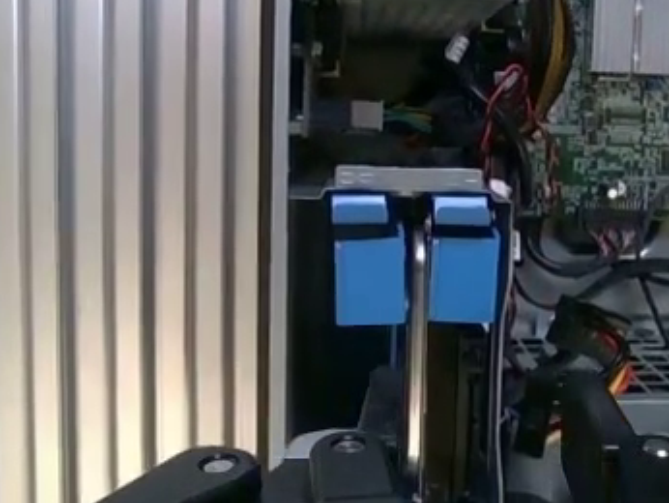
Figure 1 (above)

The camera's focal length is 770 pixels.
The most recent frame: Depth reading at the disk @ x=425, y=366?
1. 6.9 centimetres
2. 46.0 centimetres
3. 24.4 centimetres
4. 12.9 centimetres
3. 24.4 centimetres
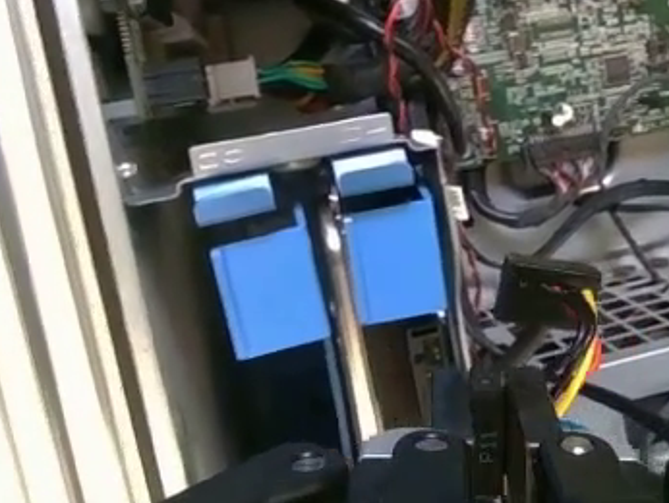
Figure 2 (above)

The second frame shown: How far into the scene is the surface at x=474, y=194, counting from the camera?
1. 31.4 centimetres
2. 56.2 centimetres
1. 31.4 centimetres
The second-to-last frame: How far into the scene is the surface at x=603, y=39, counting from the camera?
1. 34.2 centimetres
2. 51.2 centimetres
1. 34.2 centimetres
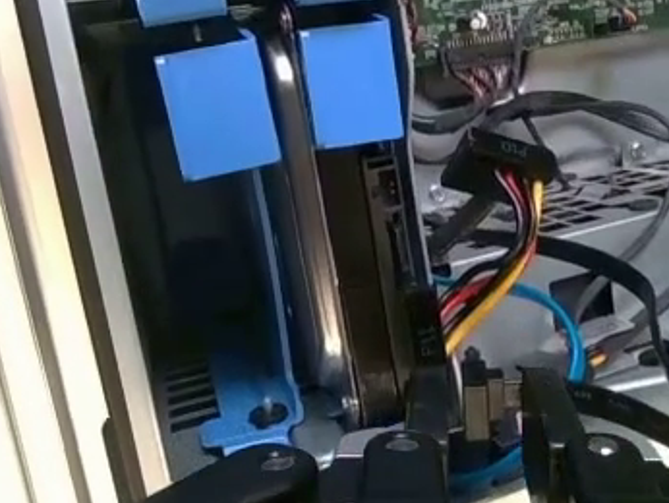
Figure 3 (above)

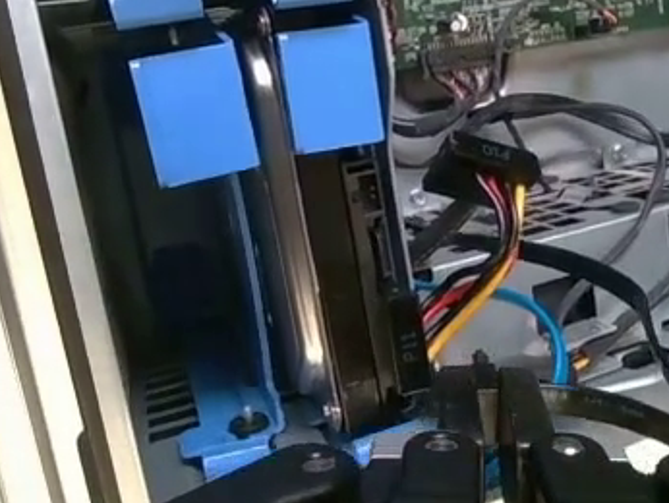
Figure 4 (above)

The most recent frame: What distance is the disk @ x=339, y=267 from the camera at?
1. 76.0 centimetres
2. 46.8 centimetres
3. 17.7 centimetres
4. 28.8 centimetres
3. 17.7 centimetres
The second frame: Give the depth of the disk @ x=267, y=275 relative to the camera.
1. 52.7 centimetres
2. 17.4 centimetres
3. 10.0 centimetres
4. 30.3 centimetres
2. 17.4 centimetres
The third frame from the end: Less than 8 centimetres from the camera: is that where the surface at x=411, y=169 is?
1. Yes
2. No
2. No
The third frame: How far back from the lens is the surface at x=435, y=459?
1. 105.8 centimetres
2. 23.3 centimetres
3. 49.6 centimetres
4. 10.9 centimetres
4. 10.9 centimetres
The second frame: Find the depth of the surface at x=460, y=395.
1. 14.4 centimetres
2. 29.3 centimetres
1. 14.4 centimetres
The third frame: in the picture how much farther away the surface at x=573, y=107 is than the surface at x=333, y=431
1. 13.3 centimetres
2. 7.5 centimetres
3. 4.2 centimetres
1. 13.3 centimetres
